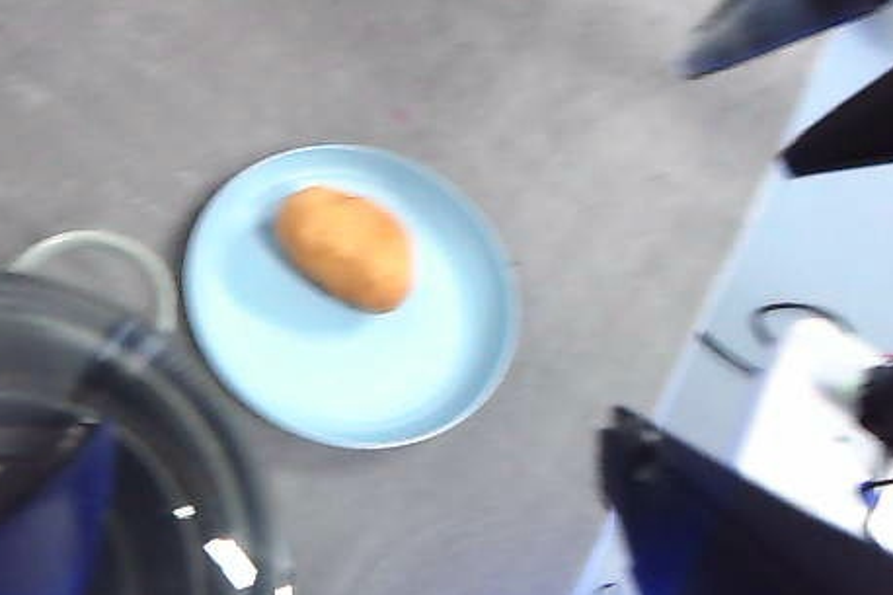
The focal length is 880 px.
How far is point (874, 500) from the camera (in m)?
0.575
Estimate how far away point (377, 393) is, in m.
0.518
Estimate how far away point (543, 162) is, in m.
0.627
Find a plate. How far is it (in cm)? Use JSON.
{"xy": [344, 357], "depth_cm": 52.3}
